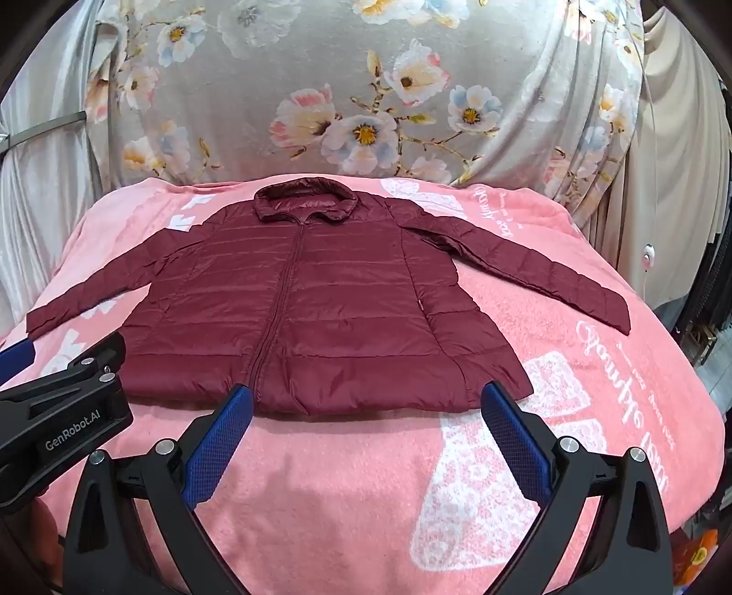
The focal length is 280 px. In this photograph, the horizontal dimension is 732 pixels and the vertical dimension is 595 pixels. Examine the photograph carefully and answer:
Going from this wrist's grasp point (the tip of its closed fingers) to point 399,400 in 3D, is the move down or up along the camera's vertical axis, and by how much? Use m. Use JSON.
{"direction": "down", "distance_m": 0.041}

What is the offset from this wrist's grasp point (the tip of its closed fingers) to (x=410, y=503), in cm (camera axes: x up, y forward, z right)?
(-11.6, 5.5, 3.3)

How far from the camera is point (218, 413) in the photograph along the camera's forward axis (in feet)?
0.28

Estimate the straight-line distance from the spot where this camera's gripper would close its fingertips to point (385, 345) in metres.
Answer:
0.16

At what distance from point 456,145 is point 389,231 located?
430 mm

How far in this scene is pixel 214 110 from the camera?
55.6 centimetres

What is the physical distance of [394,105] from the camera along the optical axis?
24.18 inches

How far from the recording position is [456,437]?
23.1 cm

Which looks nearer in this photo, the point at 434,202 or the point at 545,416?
the point at 545,416

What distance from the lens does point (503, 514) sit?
16.8 cm

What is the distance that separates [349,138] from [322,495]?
79.3 centimetres

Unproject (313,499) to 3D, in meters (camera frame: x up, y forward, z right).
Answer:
(-0.149, 0.184, -0.042)

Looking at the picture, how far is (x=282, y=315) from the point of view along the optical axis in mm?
325

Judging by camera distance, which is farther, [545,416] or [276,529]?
[545,416]

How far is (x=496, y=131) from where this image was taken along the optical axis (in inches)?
25.75

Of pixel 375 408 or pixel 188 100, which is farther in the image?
pixel 188 100

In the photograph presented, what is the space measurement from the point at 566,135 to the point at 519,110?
0.599 ft

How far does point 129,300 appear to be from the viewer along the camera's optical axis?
0.37m

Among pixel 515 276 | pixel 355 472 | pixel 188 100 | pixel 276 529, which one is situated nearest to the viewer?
pixel 276 529

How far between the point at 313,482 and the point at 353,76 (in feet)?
2.63

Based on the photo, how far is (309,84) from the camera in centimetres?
54.3

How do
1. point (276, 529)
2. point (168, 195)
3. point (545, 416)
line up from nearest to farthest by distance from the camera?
1. point (276, 529)
2. point (545, 416)
3. point (168, 195)

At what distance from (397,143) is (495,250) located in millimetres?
441

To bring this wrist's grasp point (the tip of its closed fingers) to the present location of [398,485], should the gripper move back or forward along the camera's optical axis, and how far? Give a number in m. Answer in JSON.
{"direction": "forward", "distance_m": 0.068}

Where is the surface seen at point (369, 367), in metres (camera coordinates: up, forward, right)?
(-0.054, 0.257, 0.002)

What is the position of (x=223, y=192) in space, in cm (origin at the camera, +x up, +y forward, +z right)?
(33.9, 71.6, -42.4)

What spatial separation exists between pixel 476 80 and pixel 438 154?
265 mm
